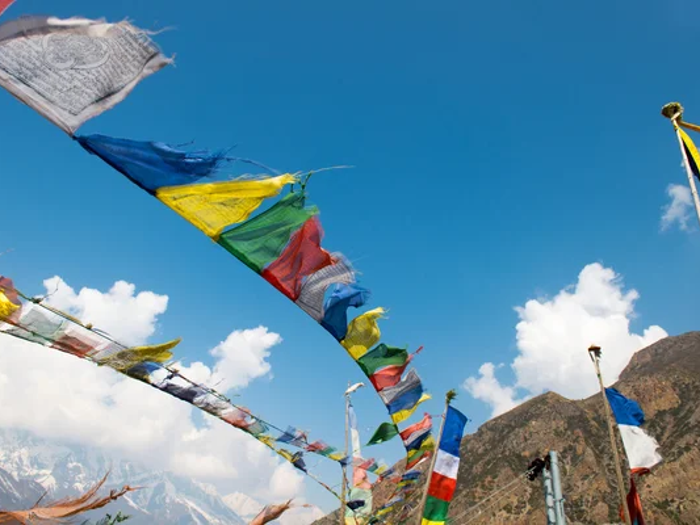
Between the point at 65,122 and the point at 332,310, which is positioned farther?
the point at 332,310

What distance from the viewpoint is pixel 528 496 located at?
75.4m

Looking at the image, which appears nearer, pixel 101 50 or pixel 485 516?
pixel 101 50

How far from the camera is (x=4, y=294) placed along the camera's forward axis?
22.1ft

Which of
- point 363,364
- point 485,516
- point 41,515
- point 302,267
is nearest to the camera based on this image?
point 41,515

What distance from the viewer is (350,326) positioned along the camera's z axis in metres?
10.4

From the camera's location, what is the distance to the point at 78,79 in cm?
403

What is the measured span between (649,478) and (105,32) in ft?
265

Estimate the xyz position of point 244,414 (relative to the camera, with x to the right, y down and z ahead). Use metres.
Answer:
(-2.59, 3.74, 12.11)

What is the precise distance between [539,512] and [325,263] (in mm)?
77038

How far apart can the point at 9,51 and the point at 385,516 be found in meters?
23.4

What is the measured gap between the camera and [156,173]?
5.42m

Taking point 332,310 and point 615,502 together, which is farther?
point 615,502

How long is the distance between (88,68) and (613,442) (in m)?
13.3

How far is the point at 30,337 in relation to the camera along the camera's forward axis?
26.0ft

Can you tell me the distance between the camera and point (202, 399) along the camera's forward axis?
11204 millimetres

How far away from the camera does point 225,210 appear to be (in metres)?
6.07

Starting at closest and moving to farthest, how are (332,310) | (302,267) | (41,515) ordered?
(41,515) → (302,267) → (332,310)

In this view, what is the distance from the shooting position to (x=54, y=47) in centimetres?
387

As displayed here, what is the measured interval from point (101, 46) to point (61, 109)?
2.05ft

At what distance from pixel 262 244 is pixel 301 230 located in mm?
654

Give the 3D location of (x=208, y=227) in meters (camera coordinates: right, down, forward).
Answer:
(-1.76, -0.43, 6.09)

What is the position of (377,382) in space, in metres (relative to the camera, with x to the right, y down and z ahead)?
(0.69, 3.04, 12.46)
